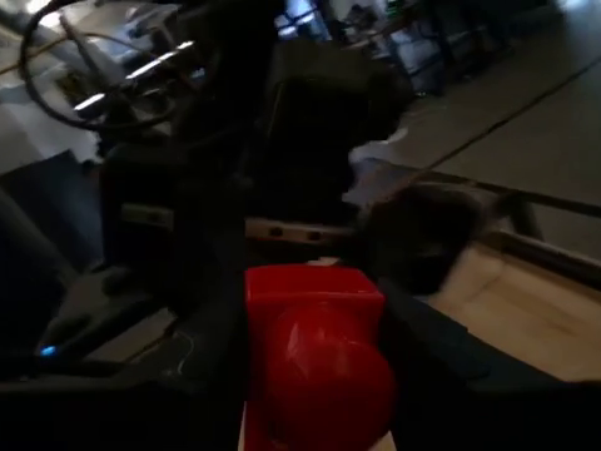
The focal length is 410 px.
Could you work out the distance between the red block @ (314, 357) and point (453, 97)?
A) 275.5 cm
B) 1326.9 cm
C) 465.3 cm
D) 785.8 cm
C) 465.3 cm
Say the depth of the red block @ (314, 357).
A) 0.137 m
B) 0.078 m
B) 0.078 m
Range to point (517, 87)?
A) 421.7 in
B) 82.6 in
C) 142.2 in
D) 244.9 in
C) 142.2 in
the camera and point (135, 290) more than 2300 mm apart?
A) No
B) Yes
A) No
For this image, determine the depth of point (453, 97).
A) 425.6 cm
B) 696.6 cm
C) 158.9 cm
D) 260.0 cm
A) 425.6 cm
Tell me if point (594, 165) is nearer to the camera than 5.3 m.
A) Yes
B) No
A) Yes
